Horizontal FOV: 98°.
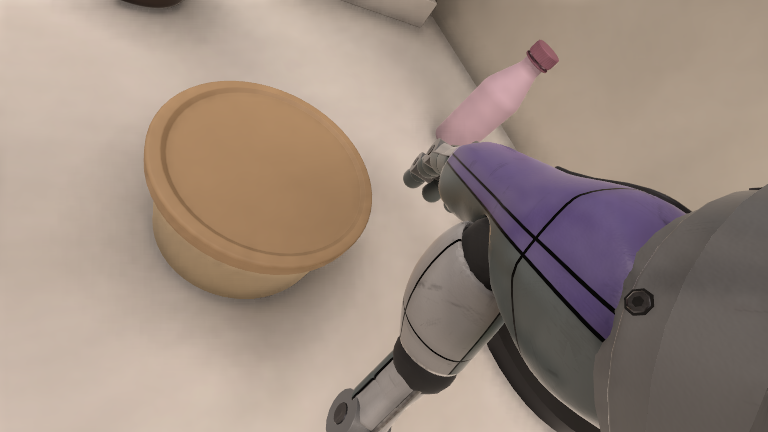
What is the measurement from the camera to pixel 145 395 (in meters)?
0.141

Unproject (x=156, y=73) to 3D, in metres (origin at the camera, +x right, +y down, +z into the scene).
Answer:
(-0.148, -0.093, 0.218)

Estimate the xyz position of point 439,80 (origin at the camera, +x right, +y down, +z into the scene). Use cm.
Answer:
(7.4, -18.2, 44.8)

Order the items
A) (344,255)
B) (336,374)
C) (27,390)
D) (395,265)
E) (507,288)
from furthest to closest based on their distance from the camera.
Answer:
1. (395,265)
2. (344,255)
3. (336,374)
4. (27,390)
5. (507,288)

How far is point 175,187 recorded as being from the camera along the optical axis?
129 mm

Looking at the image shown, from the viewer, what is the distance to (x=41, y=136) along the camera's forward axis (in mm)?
166

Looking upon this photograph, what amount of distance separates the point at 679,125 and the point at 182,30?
46.9 cm

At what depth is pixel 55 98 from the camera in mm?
178

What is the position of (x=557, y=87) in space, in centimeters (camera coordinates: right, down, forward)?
(22.2, -16.4, 42.8)

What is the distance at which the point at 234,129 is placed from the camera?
0.515ft

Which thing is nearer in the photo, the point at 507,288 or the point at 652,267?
the point at 652,267

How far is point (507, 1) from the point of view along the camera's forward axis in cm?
45.8

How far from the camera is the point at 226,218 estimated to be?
134mm

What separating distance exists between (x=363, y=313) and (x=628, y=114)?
14.80 inches

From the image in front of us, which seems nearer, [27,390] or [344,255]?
[27,390]

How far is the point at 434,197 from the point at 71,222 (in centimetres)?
19.2

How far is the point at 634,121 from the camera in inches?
14.76

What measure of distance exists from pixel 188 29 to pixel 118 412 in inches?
9.87

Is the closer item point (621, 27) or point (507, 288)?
point (507, 288)

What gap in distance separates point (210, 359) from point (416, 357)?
11.2 centimetres

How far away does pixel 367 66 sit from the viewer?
0.365 metres

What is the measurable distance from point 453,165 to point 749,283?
0.094 meters

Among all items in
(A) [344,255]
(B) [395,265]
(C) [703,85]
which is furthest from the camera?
(C) [703,85]
